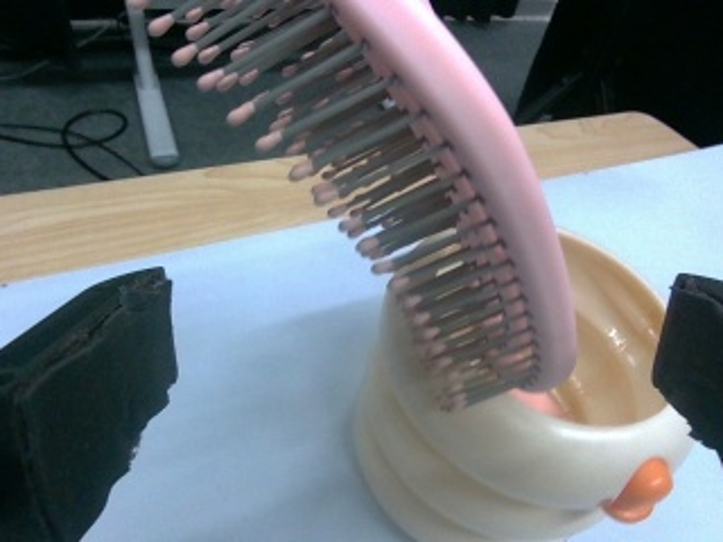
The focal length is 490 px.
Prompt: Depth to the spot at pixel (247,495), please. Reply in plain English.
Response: Depth: 19.3 centimeters.

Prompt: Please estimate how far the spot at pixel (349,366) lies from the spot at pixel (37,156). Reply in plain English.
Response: I get 132.2 centimeters.

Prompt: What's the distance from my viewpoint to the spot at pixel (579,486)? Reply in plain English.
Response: That's 12.5 centimeters.

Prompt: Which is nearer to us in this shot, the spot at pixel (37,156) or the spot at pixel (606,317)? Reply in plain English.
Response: It looks like the spot at pixel (606,317) is nearer.

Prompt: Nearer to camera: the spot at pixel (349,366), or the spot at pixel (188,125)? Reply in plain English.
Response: The spot at pixel (349,366) is nearer.

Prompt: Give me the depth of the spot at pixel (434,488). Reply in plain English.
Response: Depth: 15.5 centimeters.

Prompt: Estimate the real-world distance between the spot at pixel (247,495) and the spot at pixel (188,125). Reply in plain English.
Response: approx 139.5 centimeters

